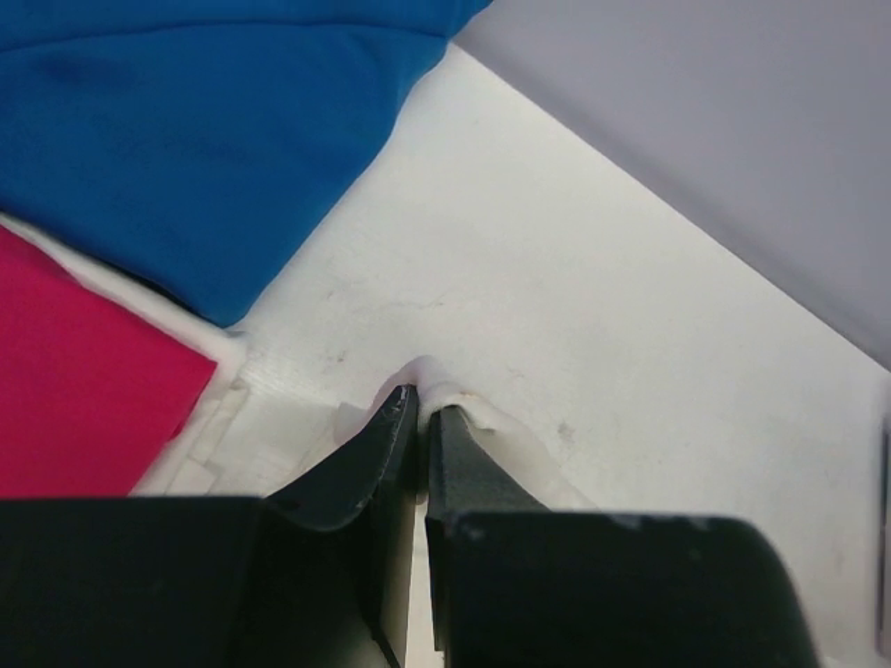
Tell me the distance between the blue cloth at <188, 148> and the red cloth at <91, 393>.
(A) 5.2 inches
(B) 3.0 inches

(A) 5.2 inches

